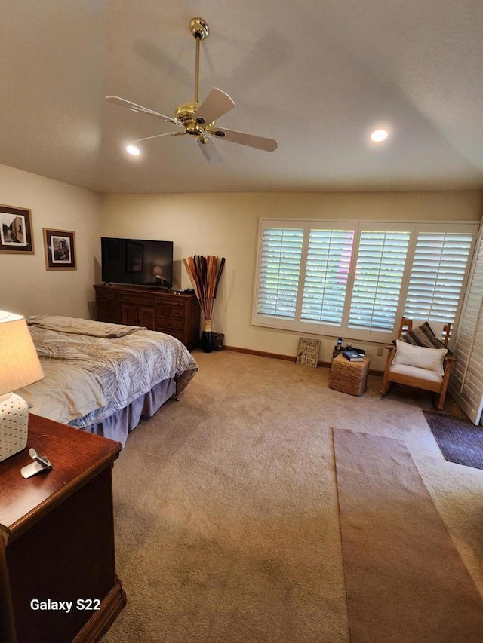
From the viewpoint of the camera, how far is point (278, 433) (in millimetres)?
2529

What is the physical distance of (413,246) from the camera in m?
3.58

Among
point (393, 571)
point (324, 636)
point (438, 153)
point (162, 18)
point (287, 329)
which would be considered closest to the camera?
point (324, 636)

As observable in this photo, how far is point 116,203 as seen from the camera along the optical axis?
4977 mm

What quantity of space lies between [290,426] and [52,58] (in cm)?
351

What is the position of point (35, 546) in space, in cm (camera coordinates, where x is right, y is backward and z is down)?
(-62, -85, 68)

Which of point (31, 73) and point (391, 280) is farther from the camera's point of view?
point (391, 280)

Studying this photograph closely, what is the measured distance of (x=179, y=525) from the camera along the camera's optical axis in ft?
5.25

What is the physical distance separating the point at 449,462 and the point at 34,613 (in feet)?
8.88

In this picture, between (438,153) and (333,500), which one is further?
(438,153)

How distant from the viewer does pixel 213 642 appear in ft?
3.69

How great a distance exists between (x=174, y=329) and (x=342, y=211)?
9.90ft

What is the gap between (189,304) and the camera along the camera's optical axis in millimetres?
4367

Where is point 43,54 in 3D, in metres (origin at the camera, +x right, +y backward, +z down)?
(-1.43, -2.02, -1.93)

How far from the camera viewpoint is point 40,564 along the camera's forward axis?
0.87m

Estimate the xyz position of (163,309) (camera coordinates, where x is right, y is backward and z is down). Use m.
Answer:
(-1.25, -4.47, -0.19)

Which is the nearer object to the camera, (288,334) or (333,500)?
(333,500)

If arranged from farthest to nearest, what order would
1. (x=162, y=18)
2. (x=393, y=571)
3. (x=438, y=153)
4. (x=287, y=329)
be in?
(x=287, y=329) > (x=438, y=153) > (x=162, y=18) > (x=393, y=571)

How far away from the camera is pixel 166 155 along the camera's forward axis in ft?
10.7

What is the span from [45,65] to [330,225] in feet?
10.8

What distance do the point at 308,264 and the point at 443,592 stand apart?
11.4ft

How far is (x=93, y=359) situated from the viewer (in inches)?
82.1

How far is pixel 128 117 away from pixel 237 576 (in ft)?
11.7
